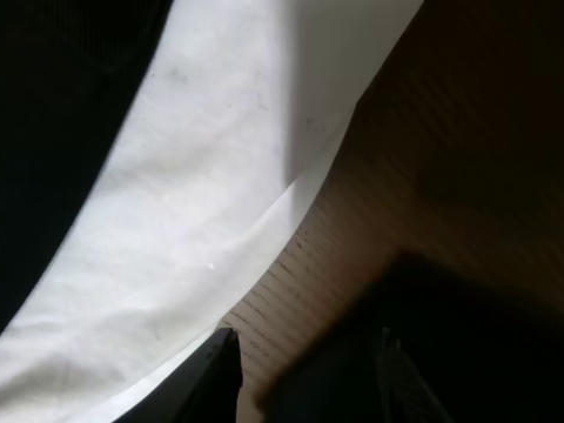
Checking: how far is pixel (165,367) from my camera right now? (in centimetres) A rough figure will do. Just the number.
17
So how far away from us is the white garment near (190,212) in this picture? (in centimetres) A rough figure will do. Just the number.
13
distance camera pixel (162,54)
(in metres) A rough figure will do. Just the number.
0.11
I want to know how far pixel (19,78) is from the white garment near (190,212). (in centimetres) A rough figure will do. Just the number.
6
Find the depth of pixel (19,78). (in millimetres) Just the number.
105
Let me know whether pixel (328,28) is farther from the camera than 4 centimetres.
Yes.
